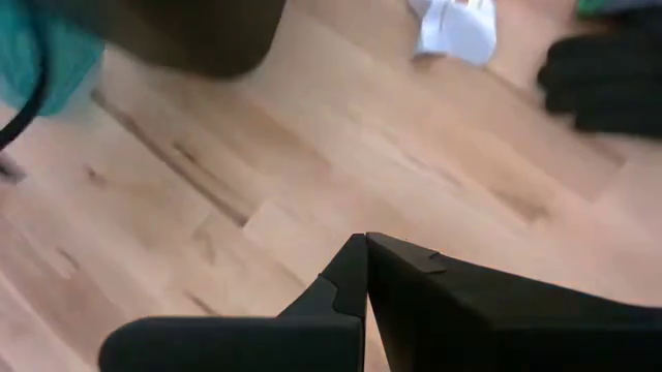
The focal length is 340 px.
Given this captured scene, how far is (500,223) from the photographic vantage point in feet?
0.801

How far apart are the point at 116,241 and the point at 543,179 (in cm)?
34.9

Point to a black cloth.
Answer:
(606, 84)

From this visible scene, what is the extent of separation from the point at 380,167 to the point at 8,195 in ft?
1.120

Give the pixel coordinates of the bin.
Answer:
(212, 31)

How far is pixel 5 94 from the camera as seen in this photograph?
0.320 meters

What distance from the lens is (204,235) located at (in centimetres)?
27.6

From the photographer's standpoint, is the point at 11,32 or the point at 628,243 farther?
the point at 11,32

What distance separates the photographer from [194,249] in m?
0.275

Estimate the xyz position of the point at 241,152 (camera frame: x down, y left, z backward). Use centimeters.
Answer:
(-3.0, 7.6, -27.9)

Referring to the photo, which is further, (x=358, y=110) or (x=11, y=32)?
(x=11, y=32)

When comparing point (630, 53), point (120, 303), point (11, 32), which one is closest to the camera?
point (630, 53)

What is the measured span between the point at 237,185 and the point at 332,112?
99 mm

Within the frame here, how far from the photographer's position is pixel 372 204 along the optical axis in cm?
25.9

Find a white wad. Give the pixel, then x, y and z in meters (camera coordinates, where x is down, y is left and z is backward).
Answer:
[454,25], at (-0.121, -0.091, -0.246)

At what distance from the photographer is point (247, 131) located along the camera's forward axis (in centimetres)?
28.0

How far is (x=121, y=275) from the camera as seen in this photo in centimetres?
28.2

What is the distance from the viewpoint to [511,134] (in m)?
0.250

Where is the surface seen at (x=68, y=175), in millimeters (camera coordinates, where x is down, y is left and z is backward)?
(-12, 239, -300)

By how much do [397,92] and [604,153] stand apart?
15.6 centimetres
